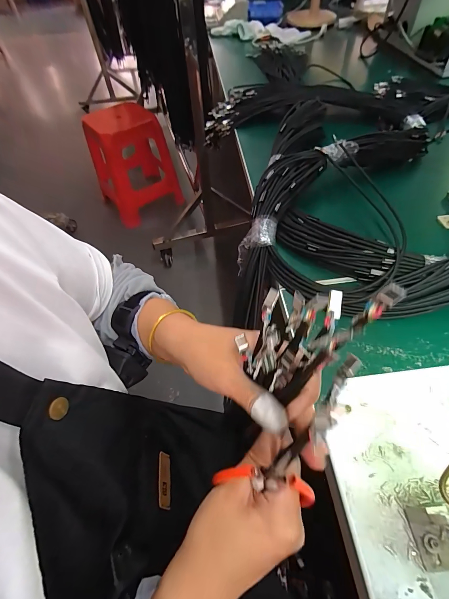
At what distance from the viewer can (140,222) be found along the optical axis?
1.747 m

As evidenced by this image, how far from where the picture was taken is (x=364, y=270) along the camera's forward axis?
1.296ft

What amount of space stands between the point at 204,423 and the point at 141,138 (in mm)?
1393

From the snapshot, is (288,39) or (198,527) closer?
(198,527)

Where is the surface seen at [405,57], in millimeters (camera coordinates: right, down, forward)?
(550, -734, 902)

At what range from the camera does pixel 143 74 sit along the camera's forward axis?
5.531 feet

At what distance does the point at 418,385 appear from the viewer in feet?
1.012

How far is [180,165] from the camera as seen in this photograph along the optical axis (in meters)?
1.545

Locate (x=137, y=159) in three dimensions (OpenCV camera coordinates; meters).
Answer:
(-0.491, -0.786, 1.673)

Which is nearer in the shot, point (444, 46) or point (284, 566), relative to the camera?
point (284, 566)

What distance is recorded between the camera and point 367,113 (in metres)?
0.663

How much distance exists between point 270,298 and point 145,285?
0.191 meters

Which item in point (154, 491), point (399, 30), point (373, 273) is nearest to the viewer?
point (154, 491)

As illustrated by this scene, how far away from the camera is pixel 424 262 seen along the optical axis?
376mm

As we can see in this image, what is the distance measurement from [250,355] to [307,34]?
4.413 feet

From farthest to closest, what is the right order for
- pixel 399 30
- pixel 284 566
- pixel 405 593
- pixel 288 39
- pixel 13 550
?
pixel 288 39
pixel 399 30
pixel 284 566
pixel 405 593
pixel 13 550

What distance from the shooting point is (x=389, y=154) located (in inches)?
20.66

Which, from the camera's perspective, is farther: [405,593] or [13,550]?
[405,593]

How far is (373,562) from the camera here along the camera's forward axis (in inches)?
9.11

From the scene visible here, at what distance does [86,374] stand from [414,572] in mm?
298

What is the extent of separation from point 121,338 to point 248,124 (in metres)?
0.594

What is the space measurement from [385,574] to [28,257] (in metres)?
0.358

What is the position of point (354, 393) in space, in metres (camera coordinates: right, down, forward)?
(0.134, 0.096, 0.307)
